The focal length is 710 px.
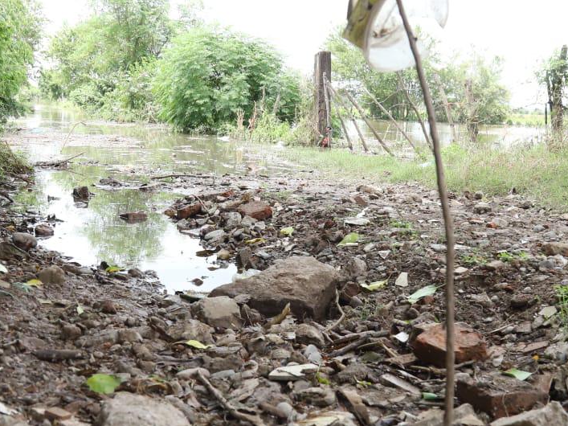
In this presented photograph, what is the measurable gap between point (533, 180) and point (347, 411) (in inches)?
174

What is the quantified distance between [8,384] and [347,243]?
8.13 ft

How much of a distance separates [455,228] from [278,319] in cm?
161

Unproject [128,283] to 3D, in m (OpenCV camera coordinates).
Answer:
(-0.80, 0.37, 3.65)

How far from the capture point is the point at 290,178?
24.1ft

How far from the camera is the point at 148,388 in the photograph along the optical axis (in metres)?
2.21

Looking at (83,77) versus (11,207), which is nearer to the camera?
(11,207)

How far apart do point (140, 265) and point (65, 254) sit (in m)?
0.44

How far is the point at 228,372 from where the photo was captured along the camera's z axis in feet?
8.14

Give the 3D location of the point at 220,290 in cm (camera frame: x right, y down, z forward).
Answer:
(-31, 38, 340)

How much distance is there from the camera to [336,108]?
10.9 metres

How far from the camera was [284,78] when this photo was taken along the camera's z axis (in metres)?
15.2

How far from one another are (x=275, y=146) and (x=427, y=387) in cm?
934

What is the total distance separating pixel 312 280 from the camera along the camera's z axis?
3.31 meters

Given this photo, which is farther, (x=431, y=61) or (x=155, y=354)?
(x=431, y=61)

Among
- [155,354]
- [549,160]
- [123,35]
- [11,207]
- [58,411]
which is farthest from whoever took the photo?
[123,35]

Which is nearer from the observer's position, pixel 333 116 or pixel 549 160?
pixel 549 160

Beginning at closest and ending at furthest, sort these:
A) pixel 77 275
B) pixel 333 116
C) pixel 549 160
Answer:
1. pixel 77 275
2. pixel 549 160
3. pixel 333 116

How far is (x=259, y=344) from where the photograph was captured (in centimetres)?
283

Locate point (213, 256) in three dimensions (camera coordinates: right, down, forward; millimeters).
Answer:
(-446, 277, 4469)

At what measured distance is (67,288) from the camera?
10.4 ft

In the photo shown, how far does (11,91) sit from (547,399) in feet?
24.4

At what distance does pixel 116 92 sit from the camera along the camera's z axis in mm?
22508
